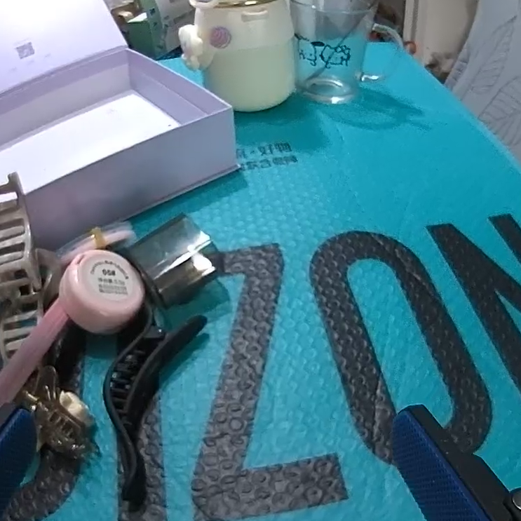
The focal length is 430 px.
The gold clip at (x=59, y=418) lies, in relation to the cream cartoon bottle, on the left side of it in the image.
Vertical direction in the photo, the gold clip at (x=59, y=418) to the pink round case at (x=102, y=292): up.
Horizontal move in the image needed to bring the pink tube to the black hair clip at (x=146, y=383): right.
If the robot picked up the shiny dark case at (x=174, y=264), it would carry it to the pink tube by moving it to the left in the frame.
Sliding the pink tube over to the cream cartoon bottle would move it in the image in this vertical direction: up.
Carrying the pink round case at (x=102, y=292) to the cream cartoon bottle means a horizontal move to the right in the frame.
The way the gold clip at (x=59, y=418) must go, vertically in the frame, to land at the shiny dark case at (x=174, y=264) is up.
